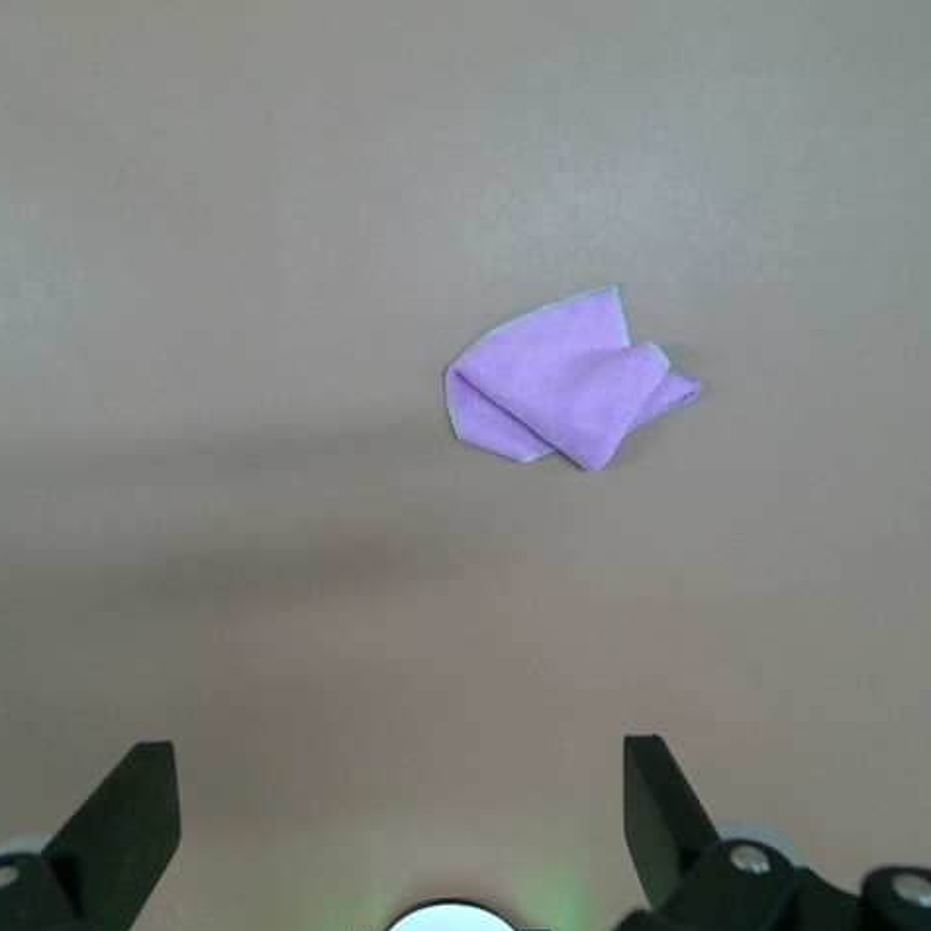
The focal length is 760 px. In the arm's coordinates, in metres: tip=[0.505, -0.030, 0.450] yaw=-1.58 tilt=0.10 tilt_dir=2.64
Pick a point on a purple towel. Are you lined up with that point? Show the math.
Purple towel: pixel (555, 381)
Where the gripper would land: (460, 433)
Error right in the picture ≈ 0.074 m
Error up in the picture ≈ 0.043 m
Picture right, in the arm's axes = (cos(yaw), sin(yaw)) = (cos(-1.58), sin(-1.58)) = (-0.009, -1.000)
Picture up, in the arm's axes = (-sin(yaw), cos(yaw)) = (1.000, -0.009)
Move = error right * picture right + error up * picture up = 0.074 * (-0.009, -1.000) + 0.043 * (1.000, -0.009) = (0.042, -0.074) m
Goal = tip + move = (0.505, -0.030) + (0.042, -0.074) = (0.547, -0.104) m
Distance to move = sqrt(0.042^2 + (-0.074)^2) = 0.085 m
Lined up (within 0.02 m)? 0.085 >= 0.02, so no
